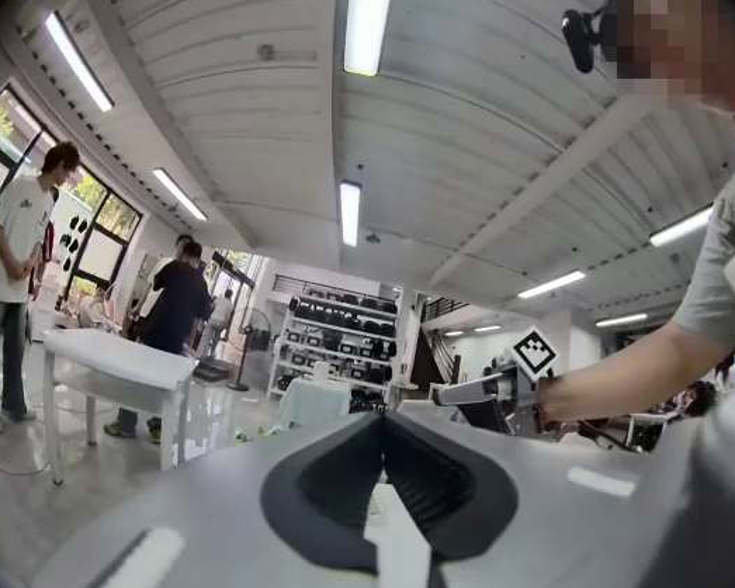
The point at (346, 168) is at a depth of 214 centimetres.
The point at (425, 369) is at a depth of 592 centimetres.
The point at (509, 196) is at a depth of 192 centimetres.
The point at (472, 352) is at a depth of 597 centimetres.
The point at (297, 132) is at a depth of 177 centimetres.
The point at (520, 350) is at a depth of 26 centimetres.
